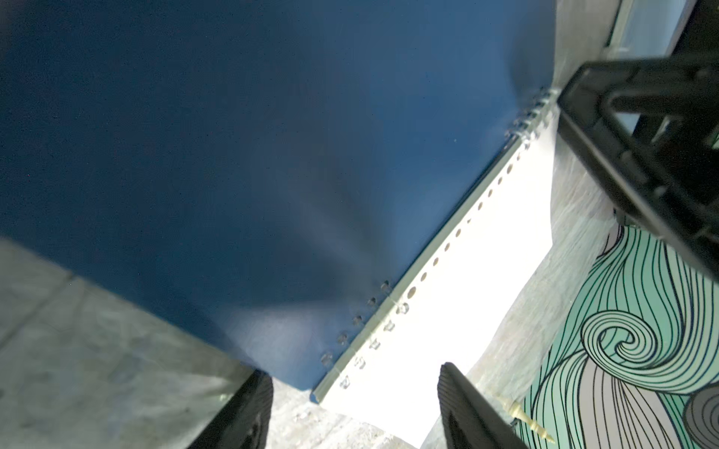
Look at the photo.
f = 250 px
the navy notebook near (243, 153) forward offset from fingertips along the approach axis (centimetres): 0.6
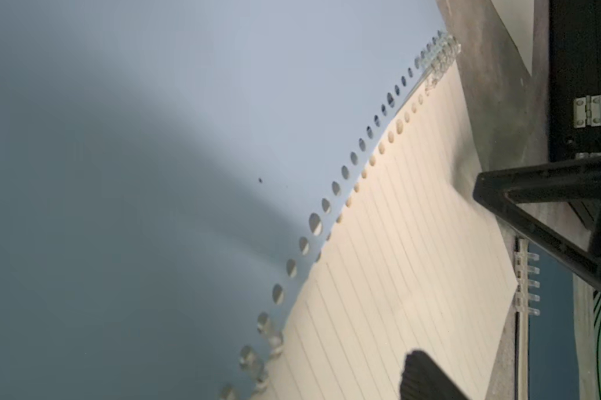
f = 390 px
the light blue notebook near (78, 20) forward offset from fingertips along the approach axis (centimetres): 3.3
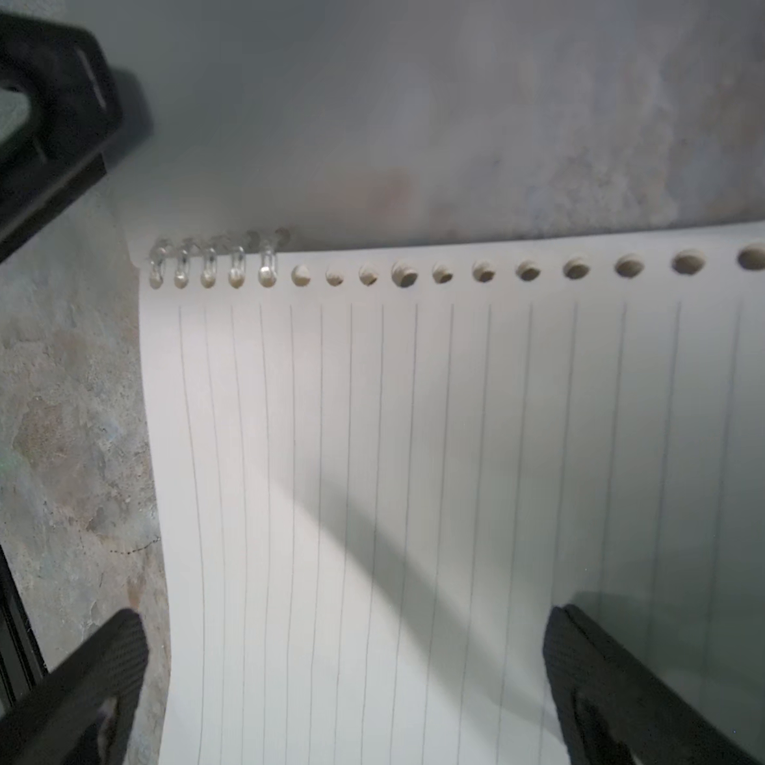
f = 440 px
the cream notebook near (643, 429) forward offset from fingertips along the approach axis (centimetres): 1.5
